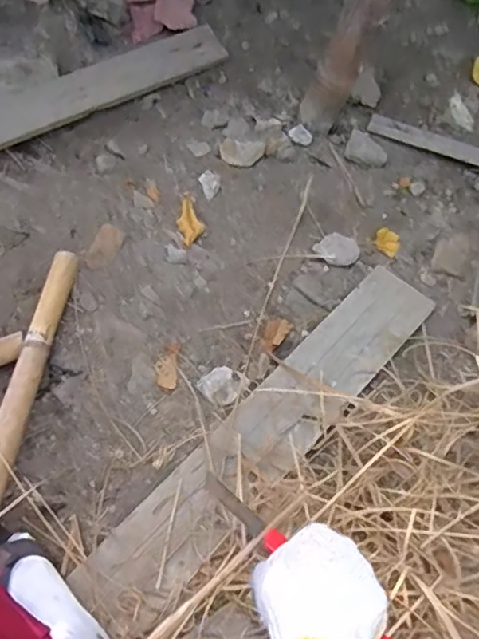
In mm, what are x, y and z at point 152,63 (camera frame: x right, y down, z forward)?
(-159, -464, 1017)

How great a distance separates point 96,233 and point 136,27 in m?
0.45

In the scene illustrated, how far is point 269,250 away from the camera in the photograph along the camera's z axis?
0.93 metres

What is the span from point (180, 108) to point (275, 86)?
176 millimetres

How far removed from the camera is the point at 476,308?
908mm

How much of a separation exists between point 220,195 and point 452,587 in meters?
0.64

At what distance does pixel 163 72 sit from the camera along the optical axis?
39.89 inches

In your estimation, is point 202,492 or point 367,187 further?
point 367,187

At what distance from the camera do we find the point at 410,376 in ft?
2.88

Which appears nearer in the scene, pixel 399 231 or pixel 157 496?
pixel 157 496

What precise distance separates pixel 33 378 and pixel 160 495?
9.10 inches

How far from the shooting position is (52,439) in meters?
0.80

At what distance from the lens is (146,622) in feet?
2.26

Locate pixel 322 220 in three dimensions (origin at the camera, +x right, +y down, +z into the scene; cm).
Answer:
(13.5, -16.6, 97.1)

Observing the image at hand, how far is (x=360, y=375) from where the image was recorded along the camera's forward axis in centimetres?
85.8

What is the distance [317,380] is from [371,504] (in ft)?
0.58

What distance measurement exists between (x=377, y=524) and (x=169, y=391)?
320 mm

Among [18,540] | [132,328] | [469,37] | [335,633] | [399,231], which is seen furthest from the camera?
[469,37]

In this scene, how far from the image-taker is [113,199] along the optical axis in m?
0.93

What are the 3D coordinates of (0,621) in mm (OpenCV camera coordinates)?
(-232, 292, 549)

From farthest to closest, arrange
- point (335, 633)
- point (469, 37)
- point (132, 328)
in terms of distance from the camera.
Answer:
point (469, 37), point (132, 328), point (335, 633)

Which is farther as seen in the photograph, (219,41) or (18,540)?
(219,41)

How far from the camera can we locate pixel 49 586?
64.6 centimetres
